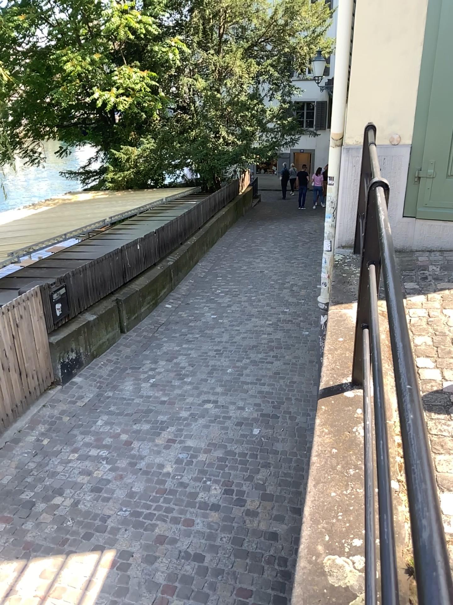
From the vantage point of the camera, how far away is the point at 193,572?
11.1ft

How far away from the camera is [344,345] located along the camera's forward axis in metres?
2.67

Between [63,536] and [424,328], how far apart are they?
292cm

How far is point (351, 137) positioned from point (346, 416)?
92.9 inches

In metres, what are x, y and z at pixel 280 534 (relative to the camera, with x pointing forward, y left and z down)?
(3.69, -0.39, 1.71)

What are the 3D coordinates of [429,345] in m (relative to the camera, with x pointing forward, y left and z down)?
(2.62, -1.05, 0.23)

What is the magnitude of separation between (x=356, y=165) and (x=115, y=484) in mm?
3232

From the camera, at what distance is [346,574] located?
1506 millimetres

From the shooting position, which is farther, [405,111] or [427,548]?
[405,111]

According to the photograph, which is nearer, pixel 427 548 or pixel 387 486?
pixel 387 486

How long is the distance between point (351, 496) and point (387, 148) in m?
2.70

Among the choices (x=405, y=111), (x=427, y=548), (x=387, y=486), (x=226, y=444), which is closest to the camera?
(x=387, y=486)

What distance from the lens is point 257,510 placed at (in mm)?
3912

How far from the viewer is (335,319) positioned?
2908mm

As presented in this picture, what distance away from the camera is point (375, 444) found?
1.16 meters

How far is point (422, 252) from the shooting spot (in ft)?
12.1

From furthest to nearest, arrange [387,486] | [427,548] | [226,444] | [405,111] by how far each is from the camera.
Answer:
1. [226,444]
2. [405,111]
3. [427,548]
4. [387,486]

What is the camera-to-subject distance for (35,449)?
191 inches

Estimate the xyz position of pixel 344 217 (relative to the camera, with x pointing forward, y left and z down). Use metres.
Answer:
(3.89, -0.90, -0.64)

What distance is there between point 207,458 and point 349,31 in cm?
362

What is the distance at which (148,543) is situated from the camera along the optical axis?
3619 mm

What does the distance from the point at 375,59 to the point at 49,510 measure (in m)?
4.15
